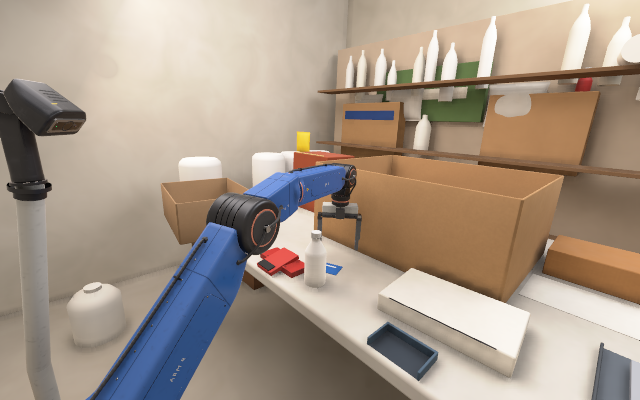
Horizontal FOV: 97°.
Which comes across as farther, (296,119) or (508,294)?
(296,119)

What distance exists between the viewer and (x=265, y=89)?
103.29 inches

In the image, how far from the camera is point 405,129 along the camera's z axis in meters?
2.563

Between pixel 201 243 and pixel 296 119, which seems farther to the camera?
pixel 296 119

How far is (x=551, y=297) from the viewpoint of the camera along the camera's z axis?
35.36 inches

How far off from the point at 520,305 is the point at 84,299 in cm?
197.5

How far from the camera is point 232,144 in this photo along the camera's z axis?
2520 millimetres

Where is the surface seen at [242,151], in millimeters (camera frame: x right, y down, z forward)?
(-710, -444, 2600)

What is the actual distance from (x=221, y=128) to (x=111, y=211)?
1026 millimetres

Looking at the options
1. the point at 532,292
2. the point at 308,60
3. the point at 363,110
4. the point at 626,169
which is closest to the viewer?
the point at 532,292

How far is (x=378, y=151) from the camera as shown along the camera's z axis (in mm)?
2598

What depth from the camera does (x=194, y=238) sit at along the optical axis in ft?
3.957

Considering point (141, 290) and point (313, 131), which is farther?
point (313, 131)

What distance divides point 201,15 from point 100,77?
2.801 ft

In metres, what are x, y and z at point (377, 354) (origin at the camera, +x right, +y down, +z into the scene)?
(0.133, 0.358, 0.657)

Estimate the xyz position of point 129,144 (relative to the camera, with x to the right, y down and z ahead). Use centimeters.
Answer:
(-134.3, -39.1, 200.1)

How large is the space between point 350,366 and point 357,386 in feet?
0.383

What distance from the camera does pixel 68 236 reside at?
1.881 meters

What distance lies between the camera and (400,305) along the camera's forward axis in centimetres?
75.7

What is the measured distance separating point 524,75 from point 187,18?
227.2cm

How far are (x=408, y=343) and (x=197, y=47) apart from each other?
2403 millimetres

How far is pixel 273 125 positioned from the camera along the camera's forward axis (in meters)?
2.764

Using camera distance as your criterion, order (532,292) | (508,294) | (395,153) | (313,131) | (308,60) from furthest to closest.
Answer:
1. (313,131)
2. (308,60)
3. (395,153)
4. (532,292)
5. (508,294)
